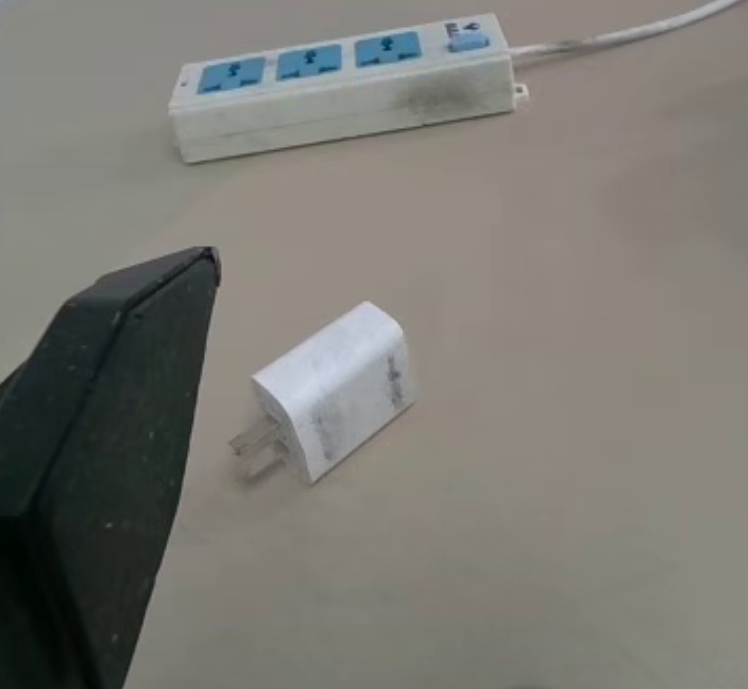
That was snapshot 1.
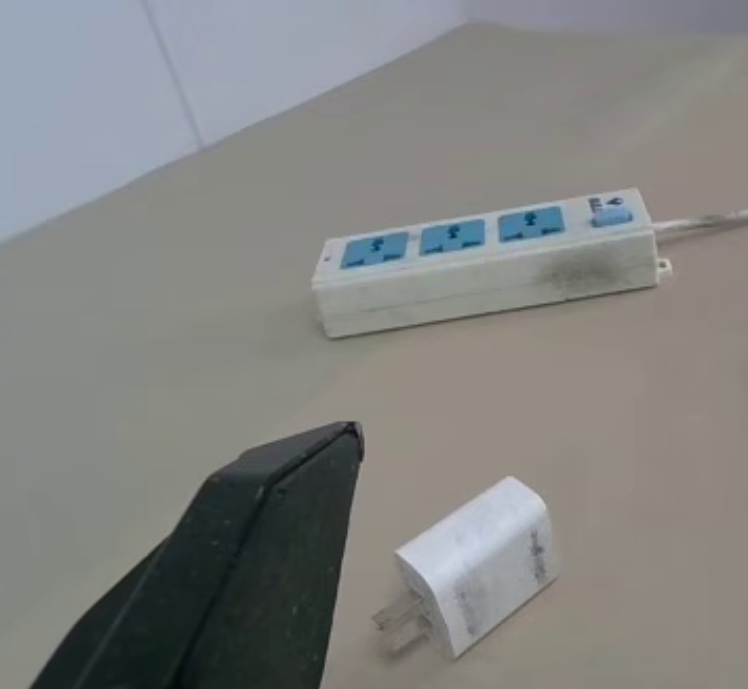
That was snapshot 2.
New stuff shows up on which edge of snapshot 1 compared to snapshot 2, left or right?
right
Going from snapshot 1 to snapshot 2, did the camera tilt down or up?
up
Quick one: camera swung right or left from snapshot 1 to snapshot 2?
left
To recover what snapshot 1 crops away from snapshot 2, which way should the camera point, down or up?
up
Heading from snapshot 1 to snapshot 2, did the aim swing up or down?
up
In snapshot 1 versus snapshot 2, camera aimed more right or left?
right
